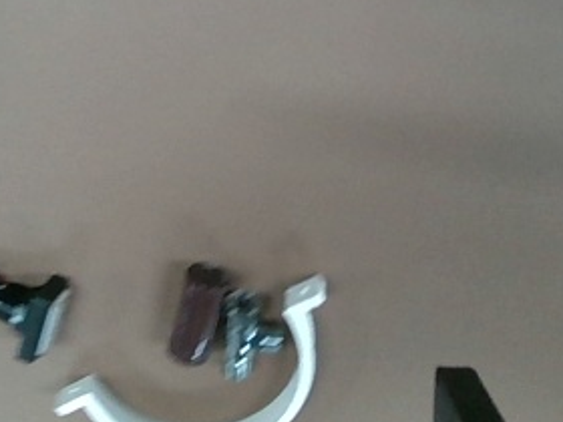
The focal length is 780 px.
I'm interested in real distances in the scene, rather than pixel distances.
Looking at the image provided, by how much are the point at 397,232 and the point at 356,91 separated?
0.099 m

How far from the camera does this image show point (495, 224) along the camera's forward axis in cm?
51.0

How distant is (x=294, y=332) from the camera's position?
1.768 feet

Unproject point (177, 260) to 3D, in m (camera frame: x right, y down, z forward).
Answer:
(-0.068, 0.031, 0.517)

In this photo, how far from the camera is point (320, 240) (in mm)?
513

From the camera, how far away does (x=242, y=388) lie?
1.843 ft

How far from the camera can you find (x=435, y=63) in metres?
0.462

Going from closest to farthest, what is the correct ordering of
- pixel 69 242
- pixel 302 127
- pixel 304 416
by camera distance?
pixel 302 127 → pixel 69 242 → pixel 304 416

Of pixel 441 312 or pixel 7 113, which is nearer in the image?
pixel 7 113

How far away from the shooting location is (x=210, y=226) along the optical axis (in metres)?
0.506

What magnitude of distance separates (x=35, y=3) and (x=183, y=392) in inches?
11.27

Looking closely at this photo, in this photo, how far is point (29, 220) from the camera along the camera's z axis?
50.1 cm

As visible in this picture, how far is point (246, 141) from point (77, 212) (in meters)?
0.119

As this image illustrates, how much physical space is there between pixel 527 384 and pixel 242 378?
0.199 meters

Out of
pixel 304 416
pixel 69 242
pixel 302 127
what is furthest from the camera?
pixel 304 416

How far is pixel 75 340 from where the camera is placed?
1.778ft

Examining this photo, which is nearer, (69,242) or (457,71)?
(457,71)

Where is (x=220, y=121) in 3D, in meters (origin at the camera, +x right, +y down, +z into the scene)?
(-0.038, -0.055, 0.475)

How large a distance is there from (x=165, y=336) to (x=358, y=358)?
0.133m

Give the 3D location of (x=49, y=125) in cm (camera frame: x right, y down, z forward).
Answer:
(-14.4, -5.3, 47.4)

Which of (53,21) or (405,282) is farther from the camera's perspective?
(405,282)

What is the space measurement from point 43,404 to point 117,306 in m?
0.100

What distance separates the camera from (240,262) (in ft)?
1.699
